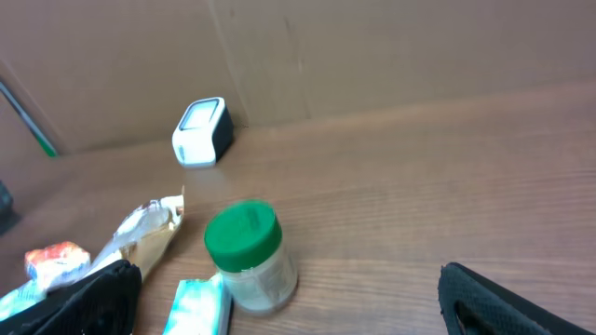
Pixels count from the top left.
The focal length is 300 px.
Input: In the camera image, which side of the hand is the green-lidded jar seen at [247, 250] on: right or left?
a. right
b. left
Output: b. left
Input: On which side of the green lid seen at [243, 232] does the gripper appear in the picture, right or left?
a. left
b. right
Output: b. right
